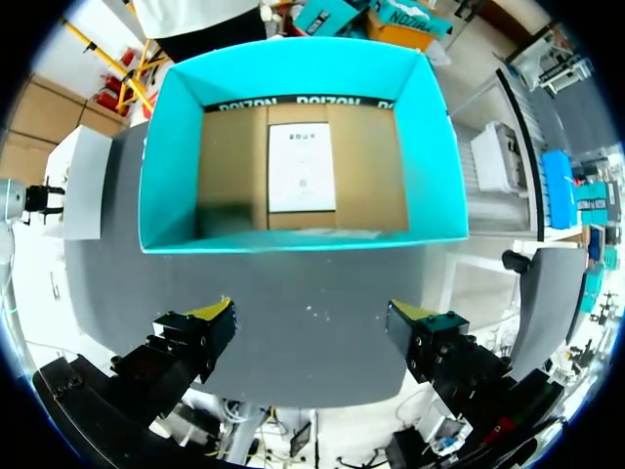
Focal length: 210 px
(1) what is distance of the white paper sheet seen at (301,166) to the camera
Options: 21.6 centimetres | 34.4 centimetres
Solution: 34.4 centimetres
(2) Please report the distance between the lens and the spot at pixel (348,149).
Options: 34.2 centimetres | 75.1 centimetres
Solution: 34.2 centimetres
(3) Order the spot at pixel (276,337) and the spot at pixel (155,197) by distance to the camera: which is closest?
Options: the spot at pixel (276,337) | the spot at pixel (155,197)
Solution: the spot at pixel (155,197)
(4) i need the depth for the spot at pixel (323,97)
Options: 71.0 centimetres | 21.3 centimetres | 31.8 centimetres | 47.5 centimetres
Solution: 31.8 centimetres
(5) Quick check: how far is the spot at pixel (323,97) from the white paper sheet seen at (301,166)?
Options: 14.0 centimetres | 6.8 centimetres | 3.3 centimetres
Solution: 14.0 centimetres
(6) Tell me the distance from the camera to the spot at pixel (209,278).
Options: 97.2 centimetres | 34.7 centimetres | 58.1 centimetres
Solution: 34.7 centimetres
(7) Checking: how far is the spot at pixel (194,149) from the spot at pixel (348,149)?
Options: 103.6 centimetres | 67.3 centimetres | 28.4 centimetres | 43.7 centimetres
Solution: 28.4 centimetres
